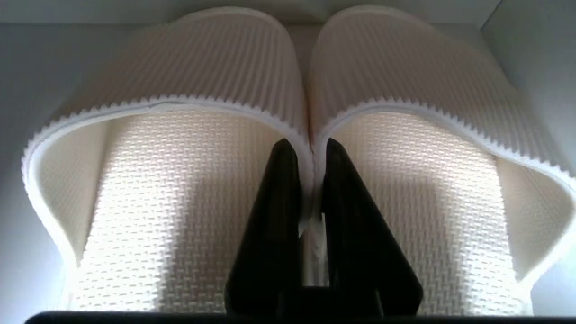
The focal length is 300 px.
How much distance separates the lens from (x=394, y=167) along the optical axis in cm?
15.5

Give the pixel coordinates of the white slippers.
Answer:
(180,180)
